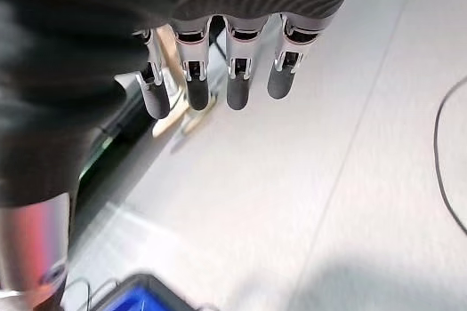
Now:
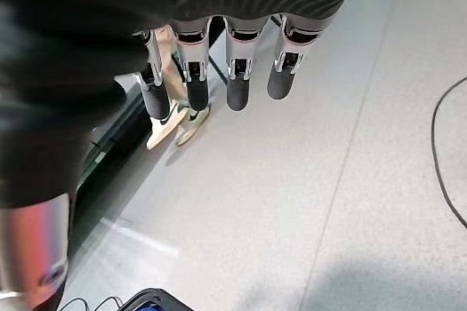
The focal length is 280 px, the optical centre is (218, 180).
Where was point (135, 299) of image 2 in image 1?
[127, 282]
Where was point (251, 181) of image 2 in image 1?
[252, 173]
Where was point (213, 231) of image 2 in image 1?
[212, 220]
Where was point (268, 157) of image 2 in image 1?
[270, 149]
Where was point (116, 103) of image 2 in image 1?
on the gripper
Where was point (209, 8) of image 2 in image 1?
on the gripper
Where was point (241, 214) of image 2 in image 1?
[241, 205]
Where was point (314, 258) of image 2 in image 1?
[309, 251]
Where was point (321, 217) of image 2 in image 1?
[318, 211]
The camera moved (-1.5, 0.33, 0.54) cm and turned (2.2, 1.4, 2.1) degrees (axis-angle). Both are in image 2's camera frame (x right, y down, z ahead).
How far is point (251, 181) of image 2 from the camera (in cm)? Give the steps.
Same point in image 1: (252, 173)
Lens distortion: small
Corrected for the turn = (252, 173) rotated by (-2.2, -1.4, -2.1) degrees = (245, 183)
Parallax in x = 245 - 251 = -6 px, too small to triangulate
Depth by eye ≈ 77.4 cm
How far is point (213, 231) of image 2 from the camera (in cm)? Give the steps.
Same point in image 1: (212, 220)
Lens distortion: small
Corrected for the turn = (212, 220) rotated by (-2.2, -1.4, -2.1) degrees = (207, 231)
Parallax in x = 207 - 213 = -6 px, too small to triangulate
Depth by eye ≈ 75.5 cm
